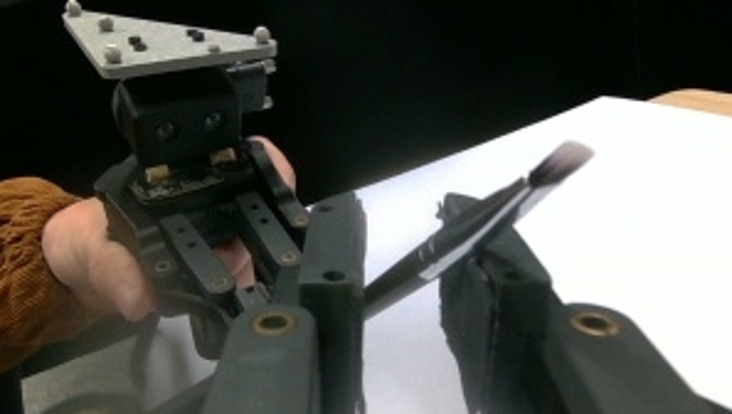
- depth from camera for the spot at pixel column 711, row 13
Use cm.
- 106.4 cm
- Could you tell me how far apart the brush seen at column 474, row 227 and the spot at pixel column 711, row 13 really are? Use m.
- 1.249 m
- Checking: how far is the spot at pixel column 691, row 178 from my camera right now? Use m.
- 0.386 m
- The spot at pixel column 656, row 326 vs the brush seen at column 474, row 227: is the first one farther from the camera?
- Yes
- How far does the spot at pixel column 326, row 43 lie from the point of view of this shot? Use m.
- 0.873 m
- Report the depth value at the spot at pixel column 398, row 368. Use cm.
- 29.1 cm
